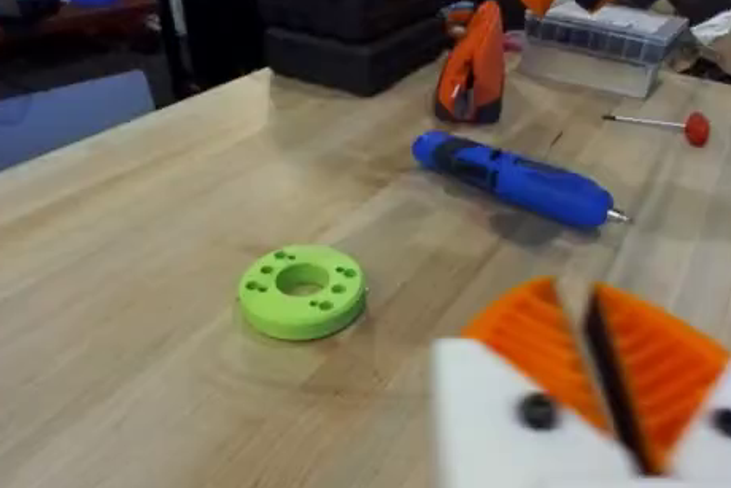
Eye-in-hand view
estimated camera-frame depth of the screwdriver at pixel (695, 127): 68.1 cm.
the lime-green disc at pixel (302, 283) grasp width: 8.7 cm.
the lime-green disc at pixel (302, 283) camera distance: 43.8 cm.
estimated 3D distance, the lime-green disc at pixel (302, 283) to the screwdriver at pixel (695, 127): 50.8 cm.
